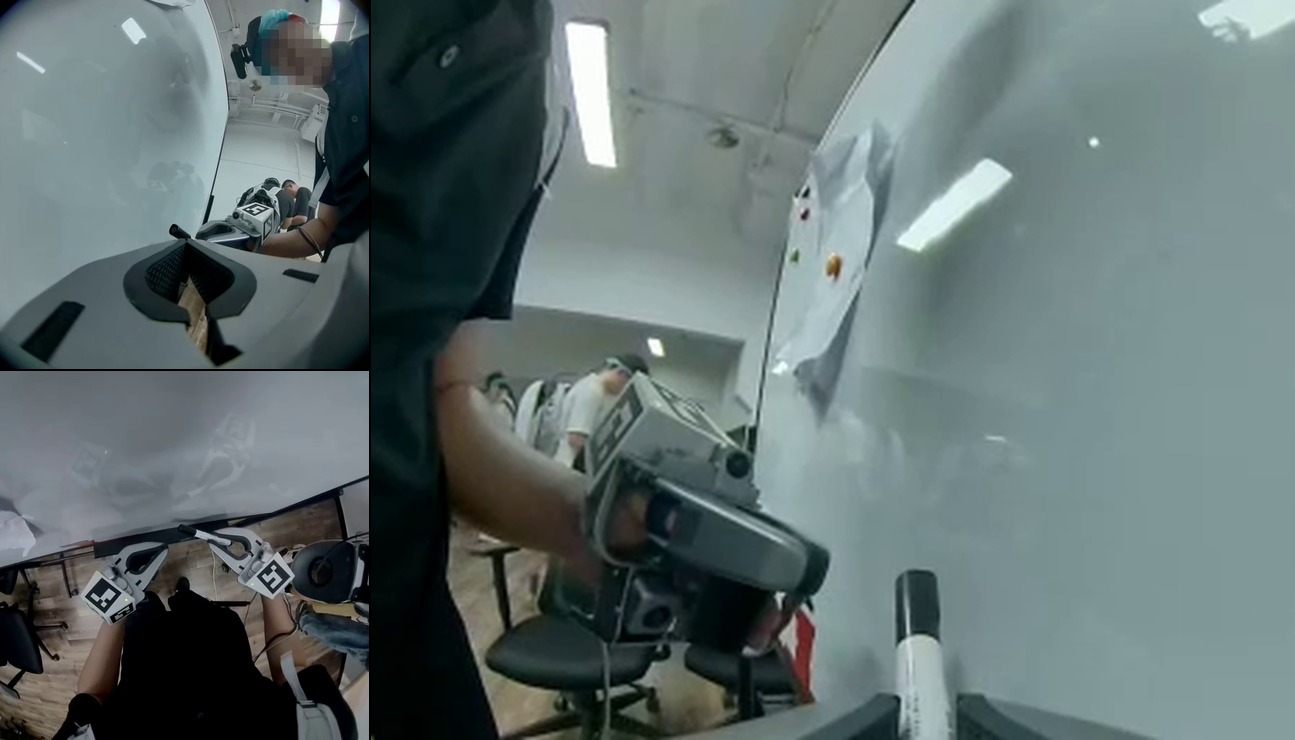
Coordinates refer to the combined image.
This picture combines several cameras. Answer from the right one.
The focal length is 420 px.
Let me check the distance from the point at (x=1041, y=368) to the point at (x=849, y=487).
a: 12.1 cm
b: 37.0 cm
c: 21.2 cm
Answer: c
depth of the point at (x=1234, y=298)
a: 4.2 cm
b: 8.6 cm
Answer: b
Between the point at (x=1013, y=374) and the point at (x=1196, y=323), which is nearer the lens?
a: the point at (x=1196, y=323)
b: the point at (x=1013, y=374)
Answer: a
Is the point at (x=849, y=487) out past 53 cm from the camera?
a: Yes
b: No
Answer: b
